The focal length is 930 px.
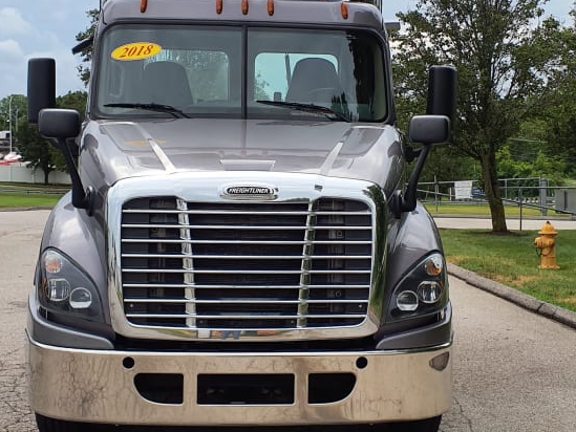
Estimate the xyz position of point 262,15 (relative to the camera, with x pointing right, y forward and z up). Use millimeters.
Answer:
(-165, 6035, 1316)

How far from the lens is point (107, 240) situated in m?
4.52

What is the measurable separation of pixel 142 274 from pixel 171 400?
1.97 ft

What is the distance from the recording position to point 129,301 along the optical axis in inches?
174

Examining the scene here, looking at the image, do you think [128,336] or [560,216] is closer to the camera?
[128,336]

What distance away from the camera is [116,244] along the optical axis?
4.42m

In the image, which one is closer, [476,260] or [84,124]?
[84,124]

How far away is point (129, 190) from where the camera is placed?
444 centimetres

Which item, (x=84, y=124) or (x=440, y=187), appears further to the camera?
(x=440, y=187)

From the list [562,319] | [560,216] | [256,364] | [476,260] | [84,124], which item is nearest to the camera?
[256,364]

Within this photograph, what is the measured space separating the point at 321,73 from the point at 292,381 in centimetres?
233

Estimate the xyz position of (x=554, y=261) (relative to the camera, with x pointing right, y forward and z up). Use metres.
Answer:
(4.10, 14.41, -0.70)

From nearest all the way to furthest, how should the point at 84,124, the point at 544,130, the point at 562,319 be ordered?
1. the point at 84,124
2. the point at 562,319
3. the point at 544,130

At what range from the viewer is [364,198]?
14.8ft

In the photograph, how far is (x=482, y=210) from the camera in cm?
4305

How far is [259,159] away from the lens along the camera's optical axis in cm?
481

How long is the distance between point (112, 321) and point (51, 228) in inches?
29.2

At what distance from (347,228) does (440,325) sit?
2.30 feet

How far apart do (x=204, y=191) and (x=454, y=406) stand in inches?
103

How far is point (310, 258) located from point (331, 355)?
0.47 meters

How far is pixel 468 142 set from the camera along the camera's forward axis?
21.5m

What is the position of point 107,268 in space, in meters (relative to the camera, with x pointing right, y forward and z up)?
(-0.87, 4.52, -0.25)

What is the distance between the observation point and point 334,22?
19.9 ft
